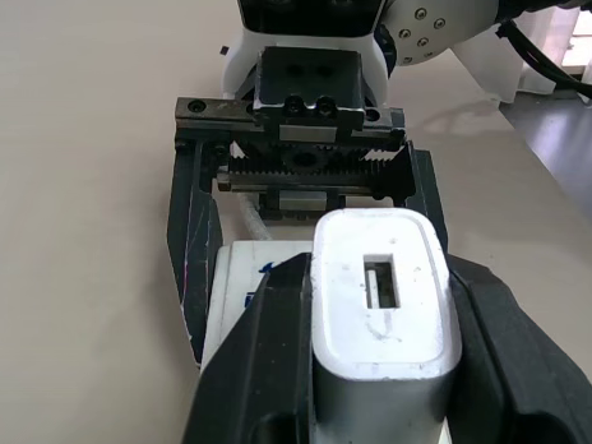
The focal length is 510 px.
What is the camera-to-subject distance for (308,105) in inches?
6.39

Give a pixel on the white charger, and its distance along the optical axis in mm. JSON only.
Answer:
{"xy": [378, 357], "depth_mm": 73}

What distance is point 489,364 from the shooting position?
0.214ft

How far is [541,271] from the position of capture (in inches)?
7.90

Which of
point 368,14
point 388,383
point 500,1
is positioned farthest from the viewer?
point 500,1

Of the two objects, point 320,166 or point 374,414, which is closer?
point 374,414

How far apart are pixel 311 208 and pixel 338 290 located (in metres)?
0.13

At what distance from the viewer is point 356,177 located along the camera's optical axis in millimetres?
192

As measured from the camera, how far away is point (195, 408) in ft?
0.21

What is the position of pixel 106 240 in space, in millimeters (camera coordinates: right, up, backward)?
(-79, -8, -214)

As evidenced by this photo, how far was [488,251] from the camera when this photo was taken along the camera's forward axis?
0.21 m

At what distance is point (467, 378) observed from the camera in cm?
7.1

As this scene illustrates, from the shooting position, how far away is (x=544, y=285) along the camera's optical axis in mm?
195

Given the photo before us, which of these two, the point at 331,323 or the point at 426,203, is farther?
the point at 426,203

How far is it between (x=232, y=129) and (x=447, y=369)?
122 mm

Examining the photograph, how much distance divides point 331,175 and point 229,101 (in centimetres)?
4.7

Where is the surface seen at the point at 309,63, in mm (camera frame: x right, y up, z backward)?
(5, 53, -169)

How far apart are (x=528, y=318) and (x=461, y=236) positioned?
147 millimetres
